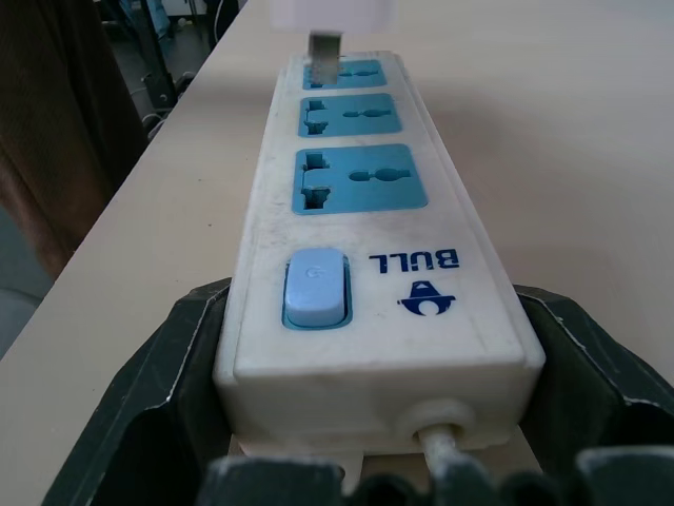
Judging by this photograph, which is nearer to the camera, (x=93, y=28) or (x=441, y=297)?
(x=441, y=297)

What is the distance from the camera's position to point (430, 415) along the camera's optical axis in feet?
0.227

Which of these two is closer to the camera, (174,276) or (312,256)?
(312,256)

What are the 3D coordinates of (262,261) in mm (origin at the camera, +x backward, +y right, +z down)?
(-83, -14, 2)

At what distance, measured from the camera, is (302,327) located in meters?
0.070

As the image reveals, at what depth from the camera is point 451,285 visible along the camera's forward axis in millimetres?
75

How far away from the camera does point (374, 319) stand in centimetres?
7.1

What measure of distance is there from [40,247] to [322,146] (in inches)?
31.46

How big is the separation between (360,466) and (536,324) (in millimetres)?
43

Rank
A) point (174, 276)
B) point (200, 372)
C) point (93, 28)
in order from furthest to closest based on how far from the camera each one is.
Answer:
point (93, 28) → point (174, 276) → point (200, 372)

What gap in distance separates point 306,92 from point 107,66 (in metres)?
0.851

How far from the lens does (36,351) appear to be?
0.122 metres

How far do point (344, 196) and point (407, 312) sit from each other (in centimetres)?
3.7

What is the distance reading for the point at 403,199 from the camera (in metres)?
0.095

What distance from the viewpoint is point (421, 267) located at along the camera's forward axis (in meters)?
0.078

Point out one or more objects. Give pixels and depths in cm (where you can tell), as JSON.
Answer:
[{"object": "metal prong", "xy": [323, 55]}, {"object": "blue switch", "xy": [314, 289], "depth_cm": 7.3}]

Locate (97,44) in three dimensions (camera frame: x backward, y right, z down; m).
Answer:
(-0.783, -0.446, -0.396)

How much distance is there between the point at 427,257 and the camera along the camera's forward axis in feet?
0.262
